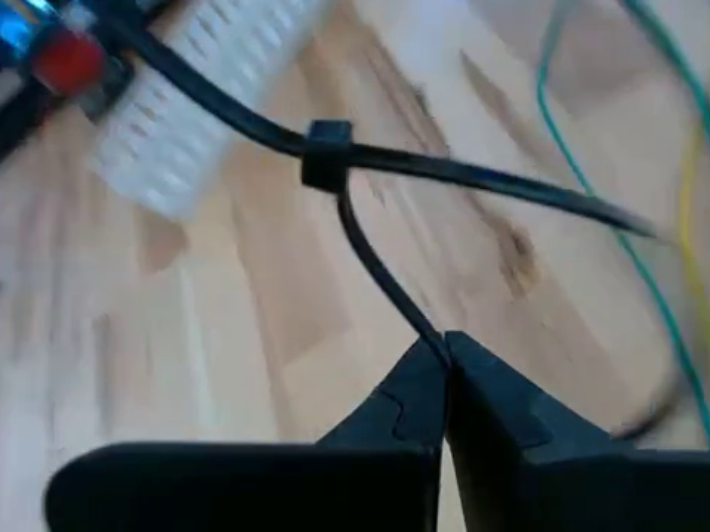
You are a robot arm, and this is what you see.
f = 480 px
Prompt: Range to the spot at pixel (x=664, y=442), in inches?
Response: 5.6 in

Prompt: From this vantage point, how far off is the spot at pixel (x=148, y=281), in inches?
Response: 12.1 in

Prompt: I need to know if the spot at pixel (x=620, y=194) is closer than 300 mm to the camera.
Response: yes

